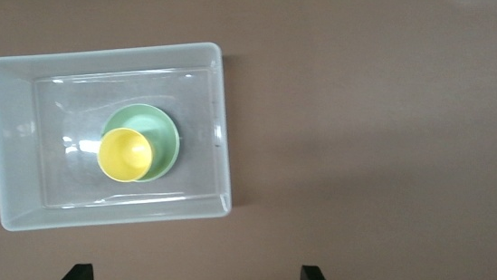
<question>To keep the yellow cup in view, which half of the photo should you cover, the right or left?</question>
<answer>Right</answer>
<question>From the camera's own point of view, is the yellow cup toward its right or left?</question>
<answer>Left</answer>
